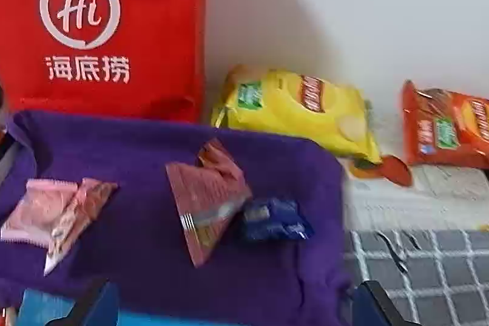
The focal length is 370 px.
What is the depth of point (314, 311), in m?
0.243
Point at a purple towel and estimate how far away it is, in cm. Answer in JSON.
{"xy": [138, 259], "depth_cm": 29.5}
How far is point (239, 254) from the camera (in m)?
0.305
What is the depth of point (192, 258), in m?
0.295
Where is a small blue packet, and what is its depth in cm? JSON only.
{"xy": [274, 220], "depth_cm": 31.3}
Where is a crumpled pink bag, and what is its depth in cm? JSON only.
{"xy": [210, 198], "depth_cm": 29.2}
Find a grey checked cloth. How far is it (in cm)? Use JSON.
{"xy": [441, 289], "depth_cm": 29.4}
